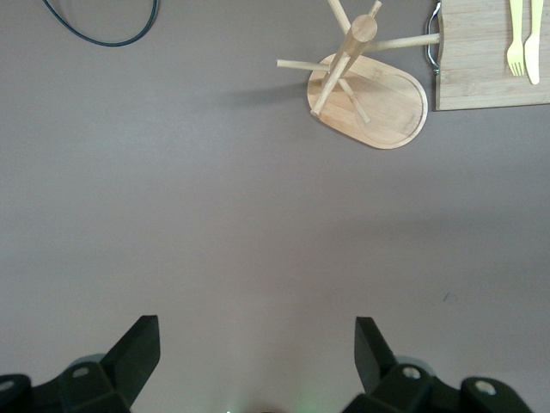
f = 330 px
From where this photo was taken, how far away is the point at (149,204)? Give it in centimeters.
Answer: 64.3
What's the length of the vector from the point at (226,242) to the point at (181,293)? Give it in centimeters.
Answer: 14.5
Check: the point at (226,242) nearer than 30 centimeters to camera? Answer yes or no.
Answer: no
